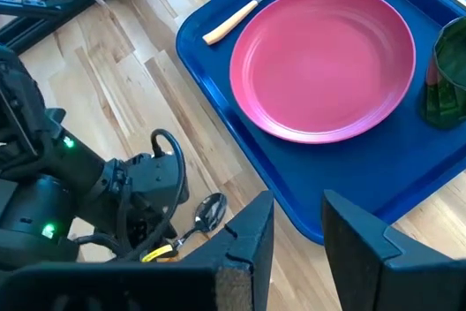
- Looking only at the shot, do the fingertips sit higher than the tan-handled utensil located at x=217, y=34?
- No.
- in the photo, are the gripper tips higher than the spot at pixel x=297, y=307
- Yes.
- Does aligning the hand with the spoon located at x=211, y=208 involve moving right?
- no
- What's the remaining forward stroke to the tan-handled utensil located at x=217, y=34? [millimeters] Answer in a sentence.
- Projected onto the approach axis, the distance from the fingertips to the tan-handled utensil located at x=217, y=34 comes to 419 millimeters.
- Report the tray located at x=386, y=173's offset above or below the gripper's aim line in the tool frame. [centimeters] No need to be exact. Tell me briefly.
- Shift 10 centimeters down.
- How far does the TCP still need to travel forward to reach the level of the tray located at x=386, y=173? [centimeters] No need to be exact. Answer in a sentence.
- Moving straight along its axis, the tool tip reaches the level of the tray located at x=386, y=173 after 24 centimeters.
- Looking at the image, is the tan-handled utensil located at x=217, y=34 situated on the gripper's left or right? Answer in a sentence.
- Aligning the TCP with the tan-handled utensil located at x=217, y=34 requires a shift to the left.
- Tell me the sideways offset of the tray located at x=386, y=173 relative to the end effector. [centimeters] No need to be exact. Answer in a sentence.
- With respect to the gripper tips, the lateral displacement of the tray located at x=386, y=173 is 13 centimeters right.
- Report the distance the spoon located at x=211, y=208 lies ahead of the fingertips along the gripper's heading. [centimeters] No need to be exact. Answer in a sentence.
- Moving straight along its axis, the tool tip reaches the level of the spoon located at x=211, y=208 after 24 centimeters.
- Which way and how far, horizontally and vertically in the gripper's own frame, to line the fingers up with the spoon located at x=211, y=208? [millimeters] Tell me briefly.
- Shift 97 millimeters left and 155 millimeters down.
